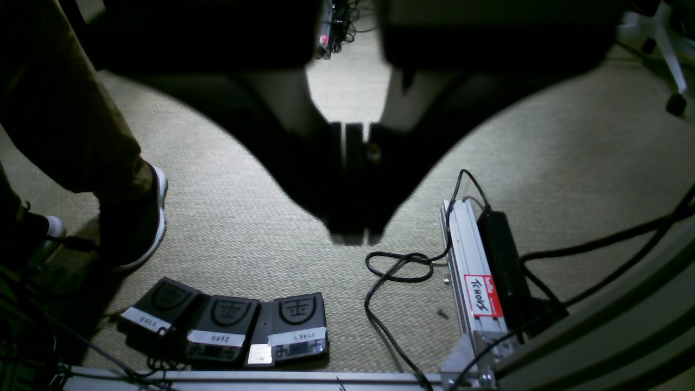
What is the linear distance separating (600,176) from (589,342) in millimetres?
774

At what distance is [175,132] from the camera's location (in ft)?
3.08

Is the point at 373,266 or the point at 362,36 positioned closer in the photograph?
the point at 373,266

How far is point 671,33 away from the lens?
124.5cm

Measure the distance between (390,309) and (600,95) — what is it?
44.34 inches

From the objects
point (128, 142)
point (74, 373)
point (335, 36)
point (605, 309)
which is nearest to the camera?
point (605, 309)

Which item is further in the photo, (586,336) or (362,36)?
(362,36)

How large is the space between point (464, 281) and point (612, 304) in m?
0.34

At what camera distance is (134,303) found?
22.83 inches

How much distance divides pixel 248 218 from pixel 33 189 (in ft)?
2.02

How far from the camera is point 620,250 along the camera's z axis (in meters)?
0.65

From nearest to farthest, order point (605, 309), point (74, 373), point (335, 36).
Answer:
point (605, 309) < point (74, 373) < point (335, 36)

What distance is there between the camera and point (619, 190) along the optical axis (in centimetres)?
76.5

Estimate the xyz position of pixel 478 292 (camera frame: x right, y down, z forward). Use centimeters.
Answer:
(23.1, 17.1, 52.1)

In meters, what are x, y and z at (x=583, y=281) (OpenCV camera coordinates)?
(0.484, 0.175, 0.605)

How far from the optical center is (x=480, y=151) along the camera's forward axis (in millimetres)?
866

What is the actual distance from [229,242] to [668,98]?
62.28 inches

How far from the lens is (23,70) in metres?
0.43

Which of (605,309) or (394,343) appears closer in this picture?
(605,309)

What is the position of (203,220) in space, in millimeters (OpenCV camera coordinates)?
(-351, 58, 709)

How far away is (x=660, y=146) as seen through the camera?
87.7 centimetres

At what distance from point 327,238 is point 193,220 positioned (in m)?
0.33

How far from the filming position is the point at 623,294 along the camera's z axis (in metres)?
0.21
